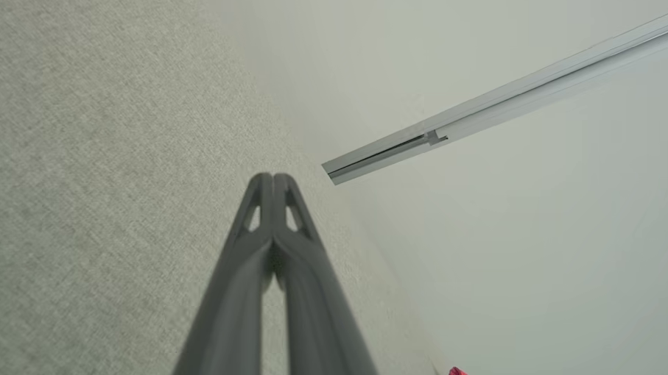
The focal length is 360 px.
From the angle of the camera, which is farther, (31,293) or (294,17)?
(294,17)

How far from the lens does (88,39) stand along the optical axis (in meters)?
0.176

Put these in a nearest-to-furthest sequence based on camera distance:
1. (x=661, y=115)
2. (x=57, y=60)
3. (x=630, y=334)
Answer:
(x=57, y=60) → (x=661, y=115) → (x=630, y=334)

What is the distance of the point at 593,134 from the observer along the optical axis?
730 millimetres

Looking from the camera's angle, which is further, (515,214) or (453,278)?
(453,278)

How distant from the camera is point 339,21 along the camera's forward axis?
637 mm

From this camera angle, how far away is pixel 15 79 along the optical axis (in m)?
0.133

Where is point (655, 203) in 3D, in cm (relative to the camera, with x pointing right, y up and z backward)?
(64.4, -3.0, -79.8)

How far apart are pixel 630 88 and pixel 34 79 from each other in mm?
858

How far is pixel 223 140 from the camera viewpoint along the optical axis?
260mm

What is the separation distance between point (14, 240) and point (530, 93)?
0.775m

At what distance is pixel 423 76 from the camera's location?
686 millimetres

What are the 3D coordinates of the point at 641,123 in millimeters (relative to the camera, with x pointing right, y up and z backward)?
(560, 119, -713)

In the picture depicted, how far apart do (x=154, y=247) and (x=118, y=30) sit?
5.43 inches

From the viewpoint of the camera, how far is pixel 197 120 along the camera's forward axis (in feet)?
0.785

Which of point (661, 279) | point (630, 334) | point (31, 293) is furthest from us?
point (630, 334)

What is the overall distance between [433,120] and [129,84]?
2.067ft

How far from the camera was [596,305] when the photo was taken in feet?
3.128

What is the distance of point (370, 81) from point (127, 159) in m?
0.584

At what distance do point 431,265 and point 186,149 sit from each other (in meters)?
0.817

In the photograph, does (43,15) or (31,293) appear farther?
(43,15)

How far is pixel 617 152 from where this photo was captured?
0.746 m

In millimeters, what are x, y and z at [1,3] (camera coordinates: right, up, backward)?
(-153, 85, -137)
